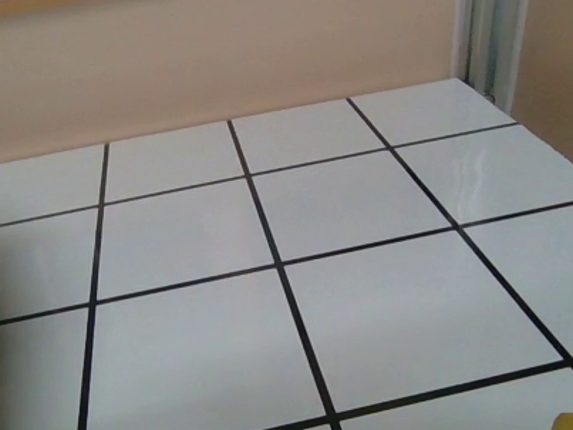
Give the depth of the spot at pixel (553, 204) relative to the camera.
(1) 323 mm
(2) 522 mm
Answer:
1
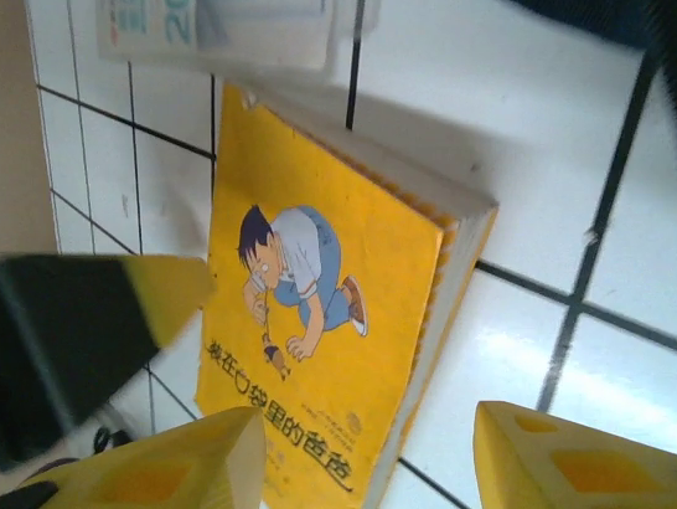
Give the depth of the spot at pixel (632, 303) relative to the camera.
(1) 130 mm
(2) 16 mm
(3) 65 mm
(4) 32 mm
Answer:
1
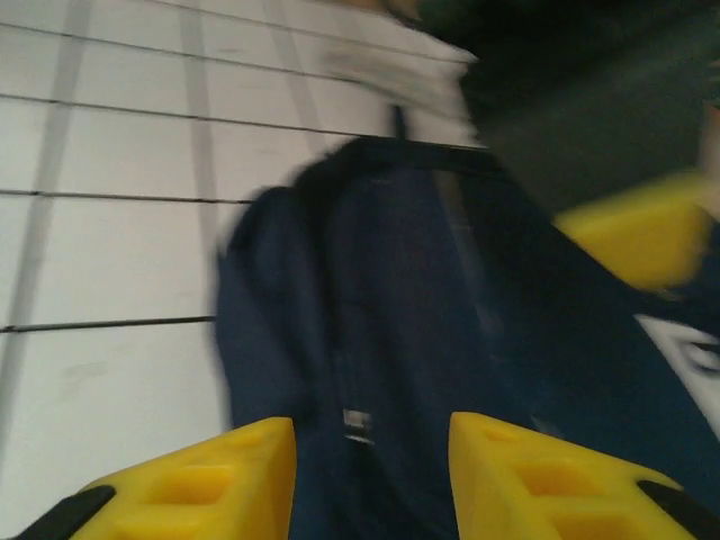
Give the depth of the spot at pixel (174, 492) relative to the camera.
(1) 71 mm
(2) 35 mm
Answer:
1
